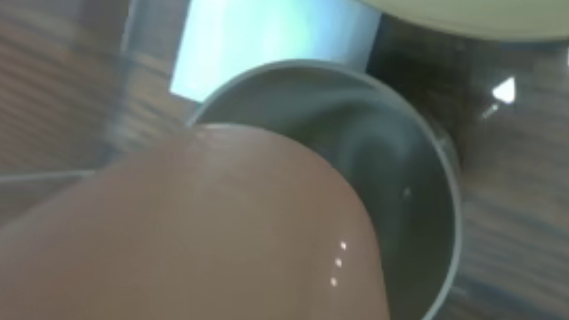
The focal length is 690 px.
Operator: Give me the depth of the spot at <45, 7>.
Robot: It's about 29.3 cm away.
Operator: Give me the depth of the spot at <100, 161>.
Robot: It's about 29.5 cm away.
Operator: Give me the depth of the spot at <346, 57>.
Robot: It's about 25.1 cm away.
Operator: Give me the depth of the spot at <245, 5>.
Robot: It's about 26.0 cm away.
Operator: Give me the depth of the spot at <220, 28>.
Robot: It's about 26.5 cm away.
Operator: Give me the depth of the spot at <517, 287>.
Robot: It's about 24.3 cm away.
